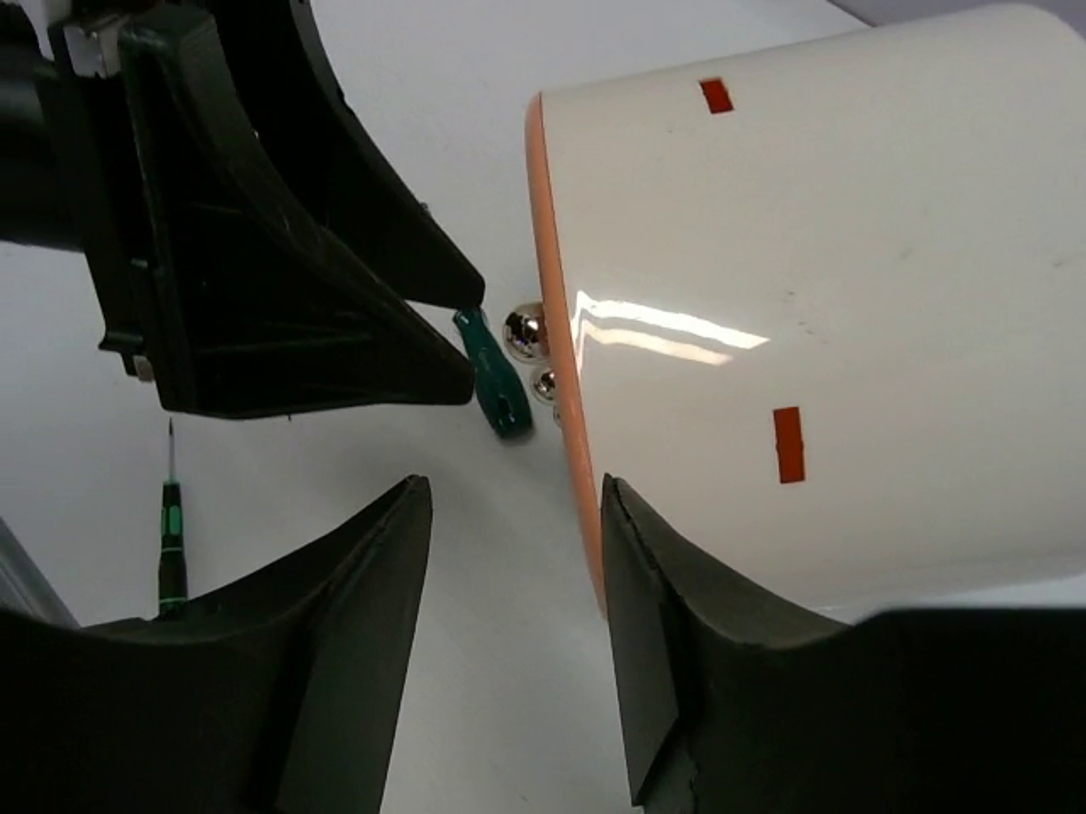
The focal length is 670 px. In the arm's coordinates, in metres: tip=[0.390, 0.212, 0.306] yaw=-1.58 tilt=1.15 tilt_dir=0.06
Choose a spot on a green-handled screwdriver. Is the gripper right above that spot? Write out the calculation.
Green-handled screwdriver: pixel (172, 560)
Spot straight below the gripper: (604, 556)
Offset right in the picture ≈ -0.306 m
Offset up in the picture ≈ -0.003 m
Picture right, in the arm's axes = (cos(yaw), sin(yaw)) = (cos(-1.58), sin(-1.58)) = (-0.009, -1.000)
Picture up, in the arm's axes = (-sin(yaw), cos(yaw)) = (1.000, -0.009)
Move = offset right × picture right + offset up × picture up = -0.306 × (-0.009, -1.000) + (-0.003) × (1.000, -0.009) = (0.000, 0.306) m
Target = tip + move = (0.390, 0.212) + (0.000, 0.306) = (0.390, 0.518) m
Length of the move = √(0.000² + 0.306²) = 0.306 m
Lined up (within 0.02 m)? 0.306 ≥ 0.02, so no
